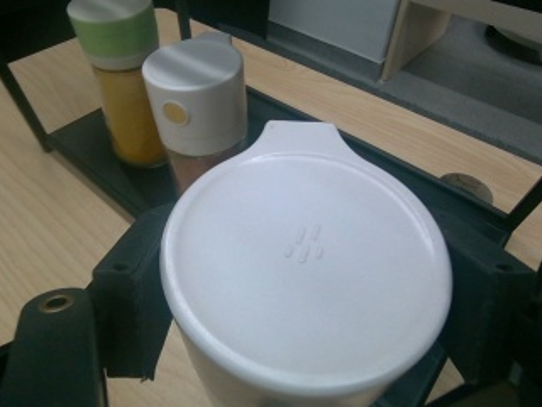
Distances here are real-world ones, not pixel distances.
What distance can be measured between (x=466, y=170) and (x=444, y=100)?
1336 mm

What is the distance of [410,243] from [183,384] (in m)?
0.22

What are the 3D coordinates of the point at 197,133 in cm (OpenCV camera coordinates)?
(-4.7, -4.5, 23.4)

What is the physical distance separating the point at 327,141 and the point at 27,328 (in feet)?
0.29

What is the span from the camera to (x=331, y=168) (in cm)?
9.8

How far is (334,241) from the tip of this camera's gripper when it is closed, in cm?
3.1

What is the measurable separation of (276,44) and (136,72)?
168.1 cm

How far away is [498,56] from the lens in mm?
1813

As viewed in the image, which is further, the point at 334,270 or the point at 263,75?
the point at 263,75

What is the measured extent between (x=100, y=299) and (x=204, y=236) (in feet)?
0.08

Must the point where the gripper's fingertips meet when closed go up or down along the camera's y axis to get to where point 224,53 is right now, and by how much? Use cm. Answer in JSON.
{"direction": "up", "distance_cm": 11.0}

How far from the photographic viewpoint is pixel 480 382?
79 mm

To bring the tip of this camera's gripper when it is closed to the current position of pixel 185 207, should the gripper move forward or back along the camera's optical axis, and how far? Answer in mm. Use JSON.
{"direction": "back", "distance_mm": 25}

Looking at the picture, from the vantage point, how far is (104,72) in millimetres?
297

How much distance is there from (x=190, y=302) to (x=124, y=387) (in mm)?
221

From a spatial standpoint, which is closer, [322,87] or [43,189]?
[43,189]

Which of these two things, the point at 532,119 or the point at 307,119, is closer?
the point at 307,119

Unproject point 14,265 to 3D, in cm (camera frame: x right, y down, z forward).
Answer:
(-22.0, 5.3, 30.6)

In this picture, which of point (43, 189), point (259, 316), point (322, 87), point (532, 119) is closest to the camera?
point (259, 316)

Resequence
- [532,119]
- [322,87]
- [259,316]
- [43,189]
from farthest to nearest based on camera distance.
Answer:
[532,119] → [322,87] → [43,189] → [259,316]

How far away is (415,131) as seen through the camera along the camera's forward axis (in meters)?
0.44

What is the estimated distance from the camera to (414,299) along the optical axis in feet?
0.24

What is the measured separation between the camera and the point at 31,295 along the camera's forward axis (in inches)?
11.34

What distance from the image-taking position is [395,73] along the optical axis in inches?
66.92

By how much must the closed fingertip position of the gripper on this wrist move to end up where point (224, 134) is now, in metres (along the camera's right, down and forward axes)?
(-0.037, -0.055, 0.133)

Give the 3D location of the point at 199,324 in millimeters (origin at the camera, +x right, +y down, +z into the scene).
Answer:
(-14, 23, 69)

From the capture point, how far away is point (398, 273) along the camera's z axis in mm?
78
